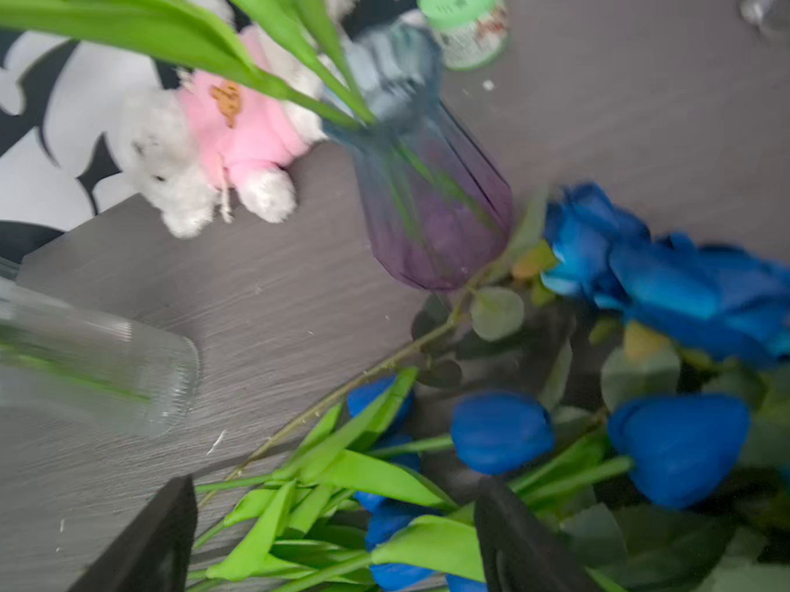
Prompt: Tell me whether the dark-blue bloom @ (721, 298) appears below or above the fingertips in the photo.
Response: above

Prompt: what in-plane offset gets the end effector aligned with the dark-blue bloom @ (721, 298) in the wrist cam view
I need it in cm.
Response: 13.7 cm right; 1.6 cm up

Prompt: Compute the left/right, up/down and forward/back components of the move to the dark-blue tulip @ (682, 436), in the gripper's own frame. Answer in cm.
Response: 11.7 cm right; 2.2 cm down; 3.8 cm forward

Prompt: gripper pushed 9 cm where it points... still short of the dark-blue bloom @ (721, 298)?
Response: no

